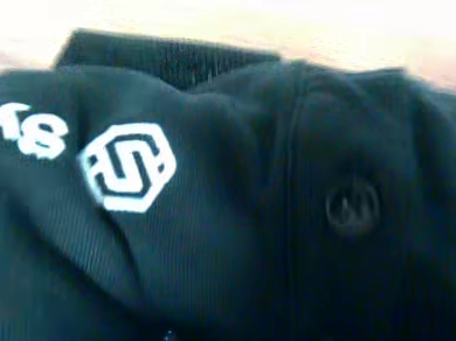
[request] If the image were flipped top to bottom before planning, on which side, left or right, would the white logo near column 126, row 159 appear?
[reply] left
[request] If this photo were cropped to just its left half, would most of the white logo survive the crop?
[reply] yes
